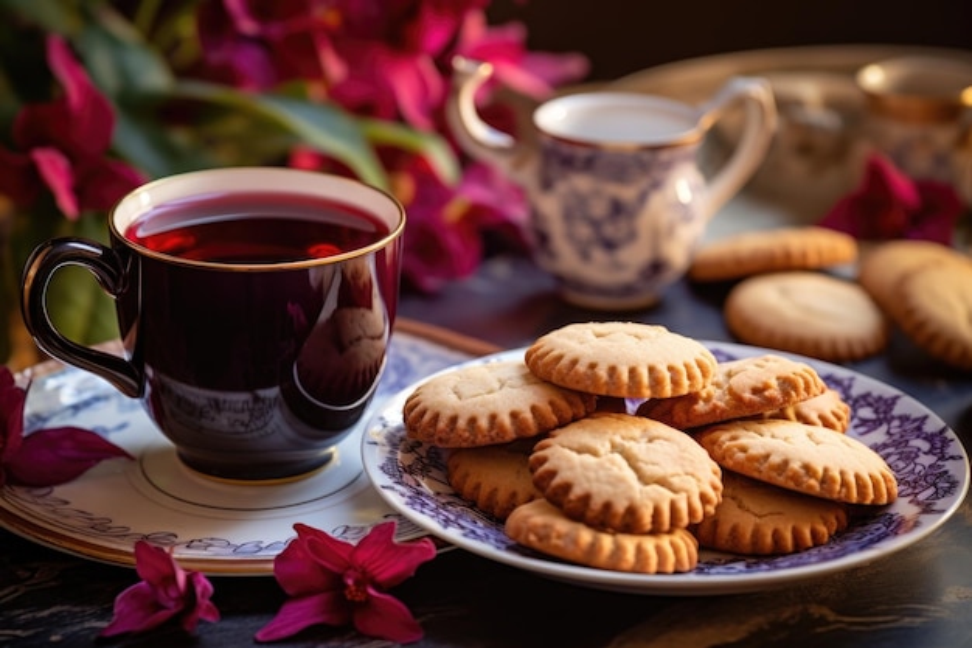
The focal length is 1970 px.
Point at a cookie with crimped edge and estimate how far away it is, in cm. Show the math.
Location: (801, 459)
Edges: (697, 432), (896, 484)
Span in the image = √((896 − 697)² + (484 − 432)²) = 206 px
Real span ≈ 5.8 cm
Distance from the camera = focal length × real span ÷ span in the image = 1970 × 5.8 ÷ 206 = 55.5 cm
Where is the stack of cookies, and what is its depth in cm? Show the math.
Location: (646, 448)
Edges: (404, 420), (893, 476)
Span in the image = √((893 − 404)² + (476 − 420)²) = 492 px
Real span ≈ 14.1 cm
Distance from the camera = focal length × real span ÷ span in the image = 1970 × 14.1 ÷ 492 = 56.5 cm
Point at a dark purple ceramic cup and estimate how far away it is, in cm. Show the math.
Location: (239, 311)
Edges: (22, 302), (392, 317)
Span in the image = √((392 − 22)² + (317 − 302)²) = 370 px
Real span ≈ 11.0 cm
Distance from the camera = focal length × real span ÷ span in the image = 1970 × 11.0 ÷ 370 = 58.6 cm
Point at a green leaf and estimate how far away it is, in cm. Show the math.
Location: (300, 125)
Edges: (177, 83), (384, 170)
Span in the image = √((384 − 177)² + (170 − 83)²) = 225 px
Real span ≈ 8.9 cm
Distance from the camera = focal length × real span ÷ span in the image = 1970 × 8.9 ÷ 225 = 77.9 cm
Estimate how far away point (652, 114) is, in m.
0.81
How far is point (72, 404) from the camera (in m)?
0.65
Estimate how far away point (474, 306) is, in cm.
80.1
